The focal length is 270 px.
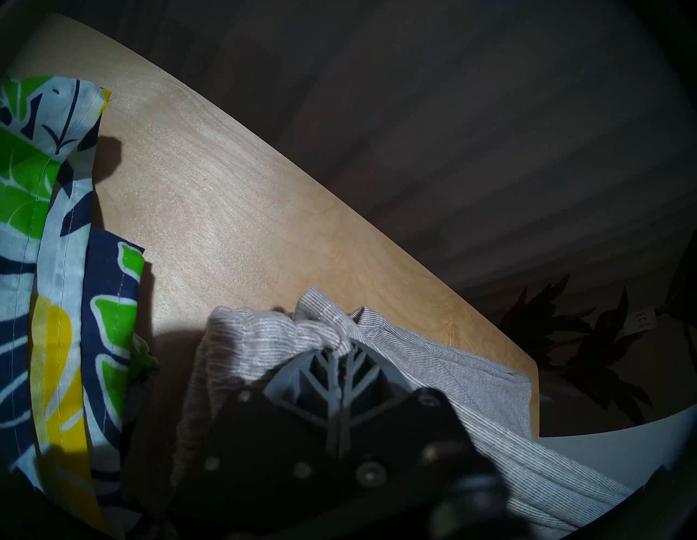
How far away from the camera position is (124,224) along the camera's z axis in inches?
5.54

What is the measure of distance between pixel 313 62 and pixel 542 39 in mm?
531

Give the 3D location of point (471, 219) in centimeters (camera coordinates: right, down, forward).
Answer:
(43.4, -16.6, 87.0)

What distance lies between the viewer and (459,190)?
79.2 centimetres

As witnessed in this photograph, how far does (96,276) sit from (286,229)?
13.6cm

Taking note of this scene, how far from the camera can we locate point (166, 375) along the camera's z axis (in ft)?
0.44

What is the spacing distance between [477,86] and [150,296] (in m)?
0.73

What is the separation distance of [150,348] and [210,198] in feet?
0.35

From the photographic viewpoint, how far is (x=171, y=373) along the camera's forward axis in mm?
136

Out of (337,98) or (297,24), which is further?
(337,98)

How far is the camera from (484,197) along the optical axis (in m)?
0.79

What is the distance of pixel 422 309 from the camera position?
0.973 ft

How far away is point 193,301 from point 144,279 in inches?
1.21

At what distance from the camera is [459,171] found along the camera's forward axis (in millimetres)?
742

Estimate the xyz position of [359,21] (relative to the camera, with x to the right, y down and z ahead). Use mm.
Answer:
(37, -547, 505)

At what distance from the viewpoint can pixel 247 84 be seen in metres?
0.68

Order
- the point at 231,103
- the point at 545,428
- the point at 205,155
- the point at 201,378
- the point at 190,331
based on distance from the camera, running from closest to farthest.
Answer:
the point at 201,378 < the point at 190,331 < the point at 205,155 < the point at 231,103 < the point at 545,428

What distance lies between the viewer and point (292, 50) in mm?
585

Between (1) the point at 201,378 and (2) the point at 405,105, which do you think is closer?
(1) the point at 201,378

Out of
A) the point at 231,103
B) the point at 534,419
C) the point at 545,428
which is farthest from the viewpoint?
the point at 545,428

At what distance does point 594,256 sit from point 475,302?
1.848 ft

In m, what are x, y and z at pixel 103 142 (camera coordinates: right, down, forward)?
(-0.156, -0.082, 0.141)

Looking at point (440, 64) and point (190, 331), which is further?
point (440, 64)
